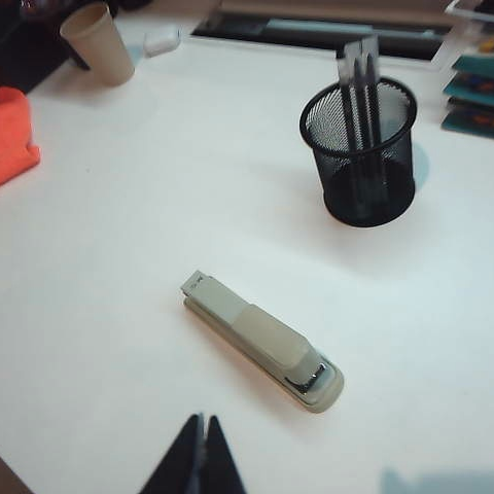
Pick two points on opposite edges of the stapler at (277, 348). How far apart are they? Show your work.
Physical span ≈ 15.6 cm
Opposite edges: (191, 276), (336, 398)
Span in pixels = √((336 − 191)² + (398 − 276)²) = 189 px
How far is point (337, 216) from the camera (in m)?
0.434
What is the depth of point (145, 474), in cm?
35.9
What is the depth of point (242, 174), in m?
0.509
